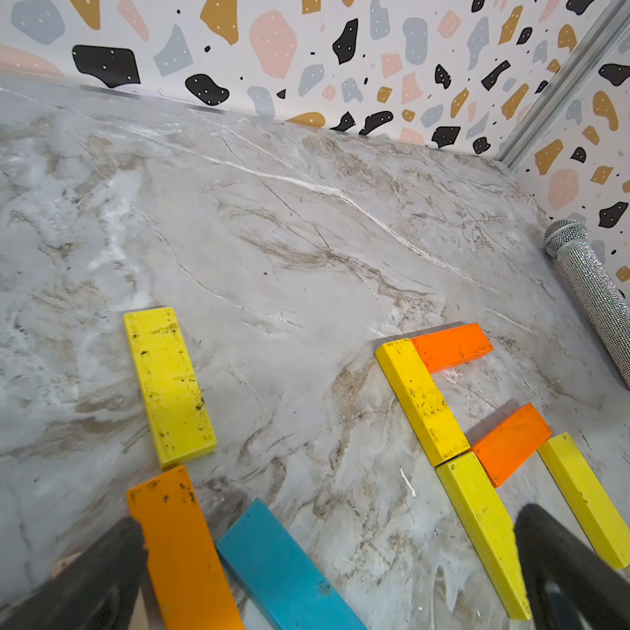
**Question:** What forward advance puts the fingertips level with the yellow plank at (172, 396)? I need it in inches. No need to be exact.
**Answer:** 4 in in the pointing direction.

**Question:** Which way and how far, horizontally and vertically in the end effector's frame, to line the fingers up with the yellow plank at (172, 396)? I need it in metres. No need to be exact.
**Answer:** Move 0.08 m left and 0.03 m down.

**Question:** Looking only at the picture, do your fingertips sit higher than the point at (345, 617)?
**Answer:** Yes.

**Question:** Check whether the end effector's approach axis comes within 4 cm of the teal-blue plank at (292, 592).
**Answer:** No.

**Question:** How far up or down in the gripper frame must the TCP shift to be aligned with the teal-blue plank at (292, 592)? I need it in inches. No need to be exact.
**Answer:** Shift 4 in down.

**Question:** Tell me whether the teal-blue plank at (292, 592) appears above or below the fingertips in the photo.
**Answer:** In the photo, the teal-blue plank at (292, 592) is below the fingertips.

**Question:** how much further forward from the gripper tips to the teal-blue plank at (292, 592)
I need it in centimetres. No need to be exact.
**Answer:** Looks like 4 cm.

